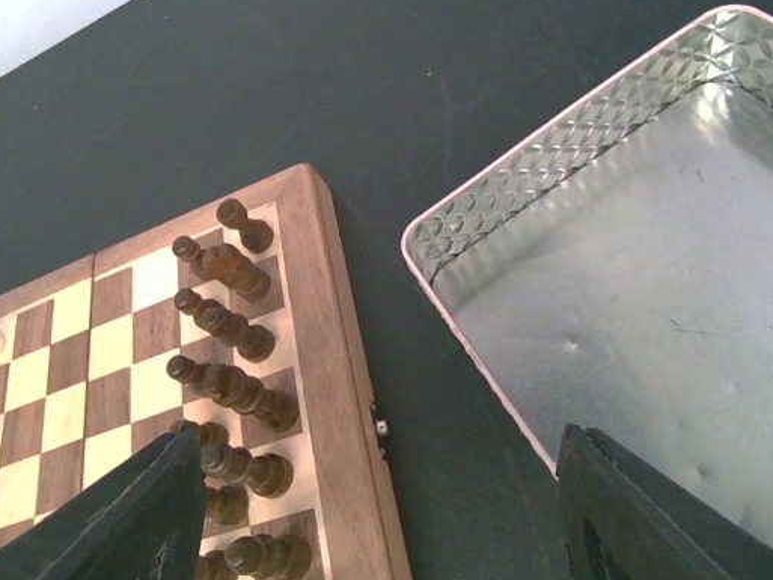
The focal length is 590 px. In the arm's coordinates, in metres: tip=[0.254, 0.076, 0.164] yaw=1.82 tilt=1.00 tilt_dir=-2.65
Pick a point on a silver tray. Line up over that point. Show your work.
Silver tray: pixel (638, 273)
Where the gripper would land: (524, 533)
Gap right in the picture: about 0.059 m
Gap up in the picture: about 0.098 m
Picture right, in the arm's axes = (cos(yaw), sin(yaw)) = (cos(1.82), sin(1.82)) = (-0.247, 0.969)
Picture up, in the arm's axes = (-sin(yaw), cos(yaw)) = (-0.969, -0.247)
Move = gap right * picture right + gap up * picture up = 0.059 * (-0.247, 0.969) + 0.098 * (-0.969, -0.247) = (-0.110, 0.033) m
Target = tip + move = (0.254, 0.076) + (-0.110, 0.033) = (0.144, 0.109) m
Length of the move = sqrt((-0.110)^2 + 0.033^2) = 0.115 m
Already lined up (within 0.02 m)? 0.115 >= 0.02, so no
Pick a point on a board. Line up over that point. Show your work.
Board: pixel (92, 332)
Where the gripper would land: (524, 533)
Gap right in the picture: about -0.215 m
Gap up in the picture: about 0.102 m
Picture right, in the arm's axes = (cos(yaw), sin(yaw)) = (cos(1.82), sin(1.82)) = (-0.247, 0.969)
Picture up, in the arm's axes = (-sin(yaw), cos(yaw)) = (-0.969, -0.247)
Move = gap right * picture right + gap up * picture up = -0.215 * (-0.247, 0.969) + 0.102 * (-0.969, -0.247) = (-0.046, -0.234) m
Target = tip + move = (0.254, 0.076) + (-0.046, -0.234) = (0.208, -0.158) m
Length of the move = sqrt((-0.046)^2 + (-0.234)^2) = 0.238 m
Already lined up (within 0.02 m)? 0.238 >= 0.02, so no
